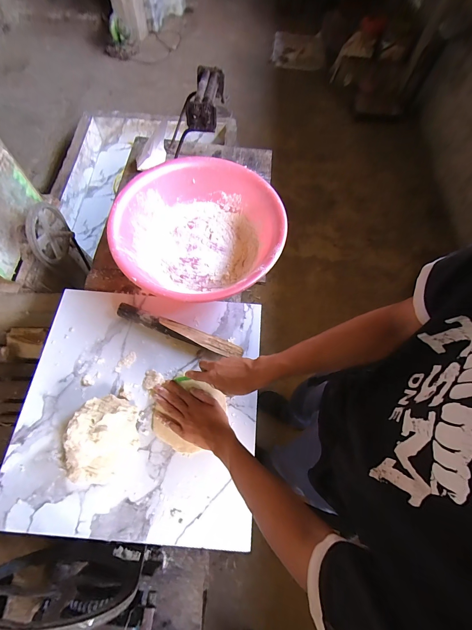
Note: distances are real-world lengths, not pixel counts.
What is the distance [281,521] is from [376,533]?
0.128 meters

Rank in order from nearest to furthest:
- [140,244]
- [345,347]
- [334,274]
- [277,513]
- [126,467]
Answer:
[277,513] < [345,347] < [126,467] < [140,244] < [334,274]

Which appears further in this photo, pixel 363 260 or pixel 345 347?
pixel 363 260

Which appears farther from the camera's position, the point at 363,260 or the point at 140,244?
the point at 363,260

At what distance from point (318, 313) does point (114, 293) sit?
51.36 inches

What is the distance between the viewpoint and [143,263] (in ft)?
2.263

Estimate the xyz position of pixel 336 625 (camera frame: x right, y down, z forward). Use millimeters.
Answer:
(88, 272, 238)

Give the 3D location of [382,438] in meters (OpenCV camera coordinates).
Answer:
(0.177, 0.149, 0.327)

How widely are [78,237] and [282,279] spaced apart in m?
1.310

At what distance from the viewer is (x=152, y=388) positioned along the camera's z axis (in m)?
0.588

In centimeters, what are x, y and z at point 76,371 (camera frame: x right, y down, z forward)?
(-35.7, 12.6, 60.7)

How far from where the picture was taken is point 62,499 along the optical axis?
51.4cm

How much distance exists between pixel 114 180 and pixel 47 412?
1.946m

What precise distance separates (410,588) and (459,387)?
0.162 m

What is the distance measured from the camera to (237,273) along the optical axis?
0.724 metres

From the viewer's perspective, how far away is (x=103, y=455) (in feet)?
1.602

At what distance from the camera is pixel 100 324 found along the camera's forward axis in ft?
2.112

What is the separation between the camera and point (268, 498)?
364 millimetres

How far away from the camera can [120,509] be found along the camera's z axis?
509mm

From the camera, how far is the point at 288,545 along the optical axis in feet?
1.020

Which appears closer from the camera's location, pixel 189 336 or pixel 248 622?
pixel 189 336

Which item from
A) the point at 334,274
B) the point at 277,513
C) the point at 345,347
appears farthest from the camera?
the point at 334,274

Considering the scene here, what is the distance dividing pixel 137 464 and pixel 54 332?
1.180 feet
